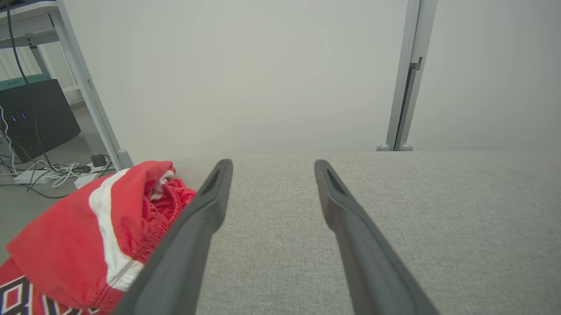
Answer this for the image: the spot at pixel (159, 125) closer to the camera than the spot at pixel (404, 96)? no
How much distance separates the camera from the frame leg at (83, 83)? I'd say 27.9 in.
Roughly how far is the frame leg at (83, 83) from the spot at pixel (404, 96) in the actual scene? That's roughly 41.5 in.
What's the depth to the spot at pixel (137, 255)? The spot at pixel (137, 255) sits about 6.5 in away.
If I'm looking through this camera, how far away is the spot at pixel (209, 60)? Roughly 24.6 in from the viewpoint.
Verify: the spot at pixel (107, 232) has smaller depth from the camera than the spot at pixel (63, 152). yes
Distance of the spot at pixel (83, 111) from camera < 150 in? yes
